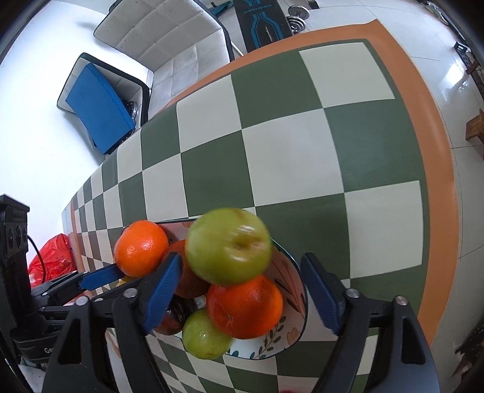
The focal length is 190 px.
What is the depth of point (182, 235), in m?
0.175
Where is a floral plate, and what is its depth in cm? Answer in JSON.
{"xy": [283, 272], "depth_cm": 13.8}
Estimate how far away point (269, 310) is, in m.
0.116
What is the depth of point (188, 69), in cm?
56.2
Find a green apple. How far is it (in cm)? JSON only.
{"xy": [227, 245], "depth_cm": 9.9}
